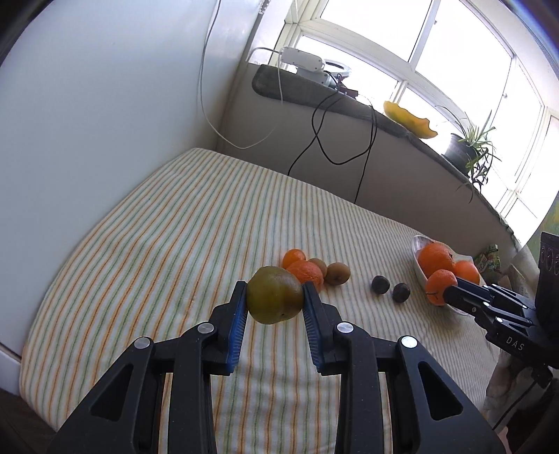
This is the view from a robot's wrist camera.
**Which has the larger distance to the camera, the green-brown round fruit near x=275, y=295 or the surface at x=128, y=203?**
My answer is the surface at x=128, y=203.

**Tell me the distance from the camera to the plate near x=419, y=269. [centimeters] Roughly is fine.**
25 cm, roughly.

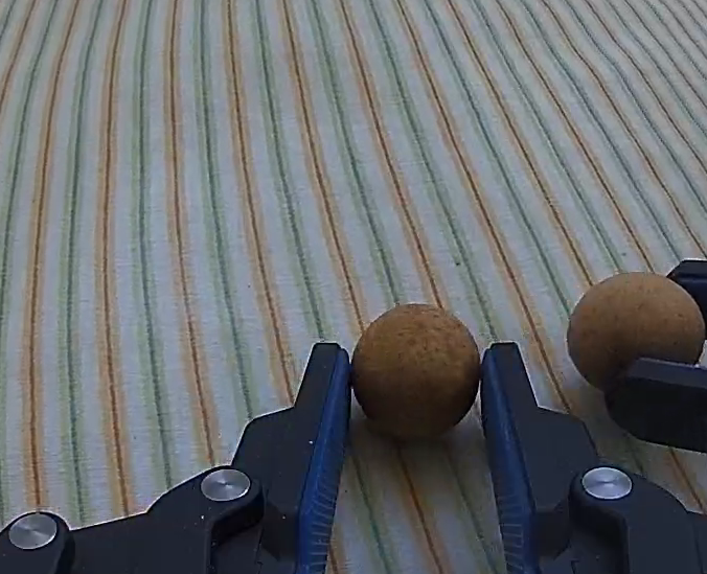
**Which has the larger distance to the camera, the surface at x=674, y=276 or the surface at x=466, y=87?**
My answer is the surface at x=466, y=87.

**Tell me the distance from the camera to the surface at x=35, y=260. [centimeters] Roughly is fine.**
14 cm, roughly.

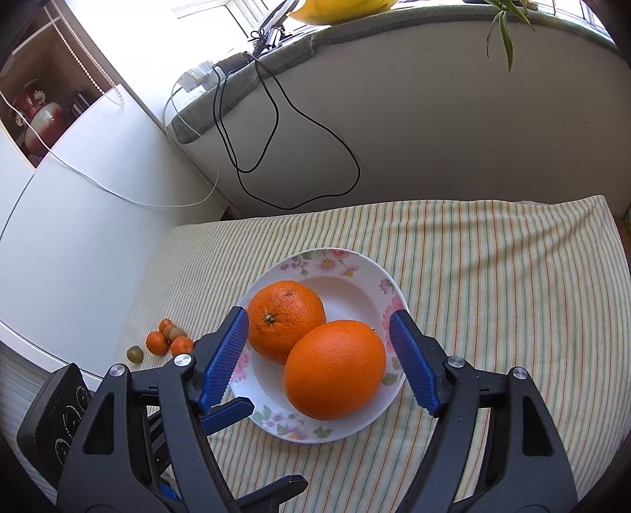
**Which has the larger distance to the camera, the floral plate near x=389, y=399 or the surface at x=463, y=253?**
My answer is the surface at x=463, y=253.

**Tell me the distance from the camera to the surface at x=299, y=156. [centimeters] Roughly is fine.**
47 cm, roughly.

